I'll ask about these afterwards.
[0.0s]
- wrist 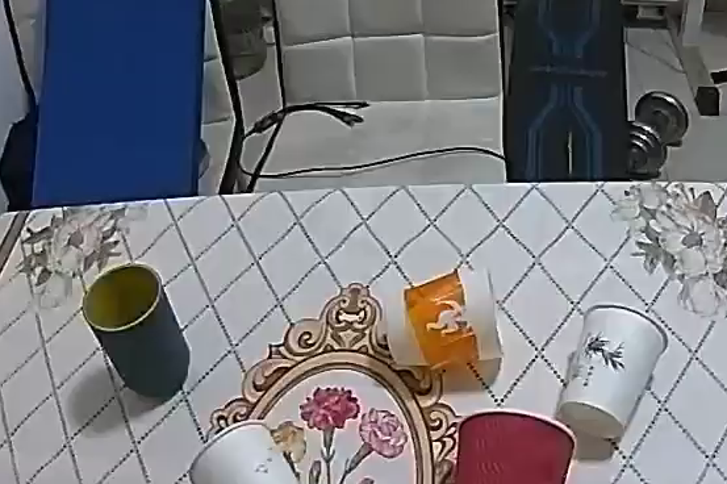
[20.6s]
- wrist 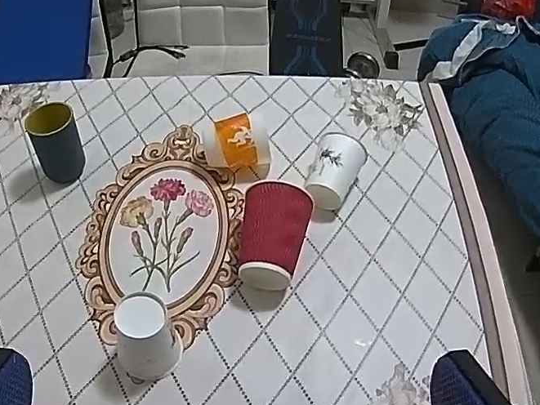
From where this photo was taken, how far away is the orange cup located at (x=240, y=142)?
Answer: 27 inches
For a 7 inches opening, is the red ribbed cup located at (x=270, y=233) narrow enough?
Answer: yes
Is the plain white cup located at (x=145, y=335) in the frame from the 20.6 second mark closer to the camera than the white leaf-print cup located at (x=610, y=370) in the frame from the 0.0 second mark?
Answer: yes
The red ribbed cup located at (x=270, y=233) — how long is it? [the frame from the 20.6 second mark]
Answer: 5 inches
